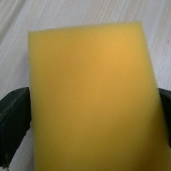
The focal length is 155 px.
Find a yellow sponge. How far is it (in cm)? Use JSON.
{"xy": [93, 99], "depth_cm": 7.8}
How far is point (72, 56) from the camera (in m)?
0.084
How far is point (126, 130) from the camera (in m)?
0.075
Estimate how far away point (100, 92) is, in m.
0.079
